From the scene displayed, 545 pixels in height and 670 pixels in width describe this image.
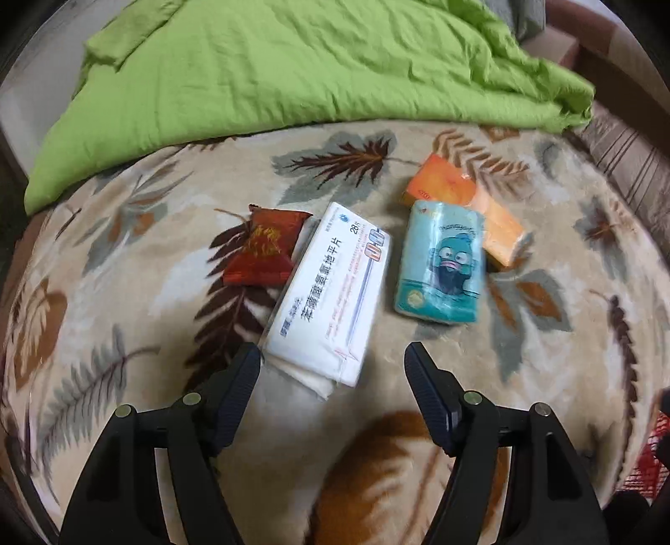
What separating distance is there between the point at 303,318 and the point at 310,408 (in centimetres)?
5.3

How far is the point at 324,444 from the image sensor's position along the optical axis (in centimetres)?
12.1

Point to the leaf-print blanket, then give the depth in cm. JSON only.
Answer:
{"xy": [545, 235], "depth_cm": 19.7}

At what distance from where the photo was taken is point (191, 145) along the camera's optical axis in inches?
10.88

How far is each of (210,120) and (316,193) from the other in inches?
7.71

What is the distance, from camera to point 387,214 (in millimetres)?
204

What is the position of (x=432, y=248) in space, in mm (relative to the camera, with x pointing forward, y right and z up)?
(150, 61, 19)

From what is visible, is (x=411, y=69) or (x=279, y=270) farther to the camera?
(x=411, y=69)

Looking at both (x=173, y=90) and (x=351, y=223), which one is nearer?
(x=351, y=223)

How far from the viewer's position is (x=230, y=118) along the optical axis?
265 millimetres

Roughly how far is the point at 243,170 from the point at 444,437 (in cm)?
27.9

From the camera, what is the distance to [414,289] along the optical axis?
15.0 cm

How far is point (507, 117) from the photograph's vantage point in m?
0.31

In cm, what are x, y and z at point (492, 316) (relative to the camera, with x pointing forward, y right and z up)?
(15.9, 11.5, -2.7)

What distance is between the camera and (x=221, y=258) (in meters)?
0.18

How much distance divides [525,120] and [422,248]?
1.508 ft

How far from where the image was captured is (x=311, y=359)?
12.1 centimetres

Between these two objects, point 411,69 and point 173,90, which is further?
point 411,69
